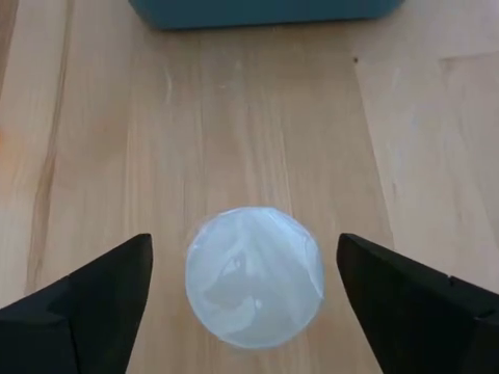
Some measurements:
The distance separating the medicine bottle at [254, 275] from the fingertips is 1.0 centimeters.
